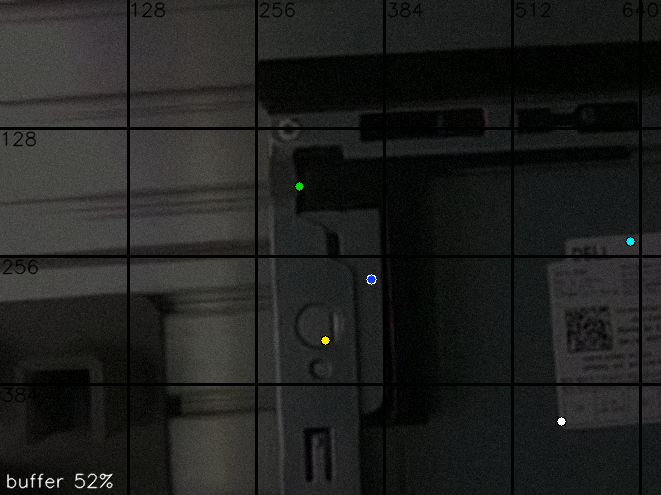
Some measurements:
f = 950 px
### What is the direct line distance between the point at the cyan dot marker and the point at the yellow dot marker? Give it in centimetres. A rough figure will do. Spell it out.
seven centimetres

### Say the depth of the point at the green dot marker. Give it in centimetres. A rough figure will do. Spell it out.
twenty centimetres

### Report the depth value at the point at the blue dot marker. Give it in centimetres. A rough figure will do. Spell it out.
twenty centimetres

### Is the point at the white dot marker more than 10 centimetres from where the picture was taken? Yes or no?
yes

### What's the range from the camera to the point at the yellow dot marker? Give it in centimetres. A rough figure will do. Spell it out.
twenty centimetres

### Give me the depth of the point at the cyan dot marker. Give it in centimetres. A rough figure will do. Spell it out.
twenty-one centimetres

